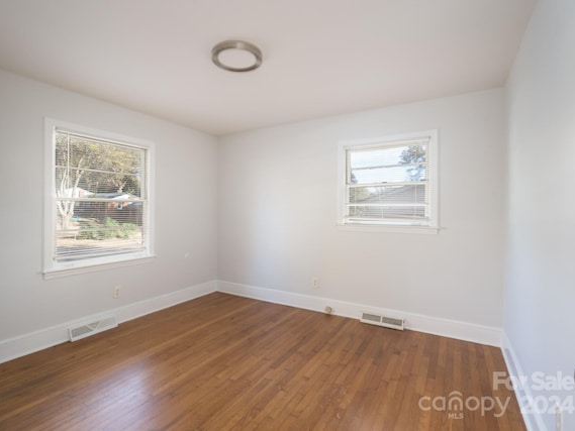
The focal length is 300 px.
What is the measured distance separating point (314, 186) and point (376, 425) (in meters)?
2.70

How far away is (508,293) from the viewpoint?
9.03 ft

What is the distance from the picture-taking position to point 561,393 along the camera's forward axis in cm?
144

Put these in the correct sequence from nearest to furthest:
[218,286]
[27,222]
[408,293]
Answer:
[27,222]
[408,293]
[218,286]

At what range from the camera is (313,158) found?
4.02 metres

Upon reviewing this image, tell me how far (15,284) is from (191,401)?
1976mm

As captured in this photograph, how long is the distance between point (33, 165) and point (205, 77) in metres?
1.81

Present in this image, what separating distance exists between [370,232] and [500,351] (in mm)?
1645

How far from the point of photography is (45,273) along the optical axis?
2819 mm

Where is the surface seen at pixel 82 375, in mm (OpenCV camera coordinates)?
(-1643, 1285, 2356)

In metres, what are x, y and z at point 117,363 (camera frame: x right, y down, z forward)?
(-1.47, 1.28, 2.55)

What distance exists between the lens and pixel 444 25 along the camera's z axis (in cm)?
206

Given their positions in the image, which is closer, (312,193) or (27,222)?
(27,222)

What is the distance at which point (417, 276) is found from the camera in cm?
343

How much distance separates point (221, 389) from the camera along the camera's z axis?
226 cm

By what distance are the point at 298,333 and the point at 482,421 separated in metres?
1.71

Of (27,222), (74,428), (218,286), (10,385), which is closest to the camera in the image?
(74,428)

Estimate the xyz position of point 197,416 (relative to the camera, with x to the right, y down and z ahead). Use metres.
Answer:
(-0.59, 1.31, 1.95)

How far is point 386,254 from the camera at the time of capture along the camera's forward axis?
358 centimetres

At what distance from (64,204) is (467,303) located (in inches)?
167

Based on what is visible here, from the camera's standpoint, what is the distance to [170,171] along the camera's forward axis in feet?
13.3

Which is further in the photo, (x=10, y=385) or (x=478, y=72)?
(x=478, y=72)

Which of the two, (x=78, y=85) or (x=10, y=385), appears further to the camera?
(x=78, y=85)
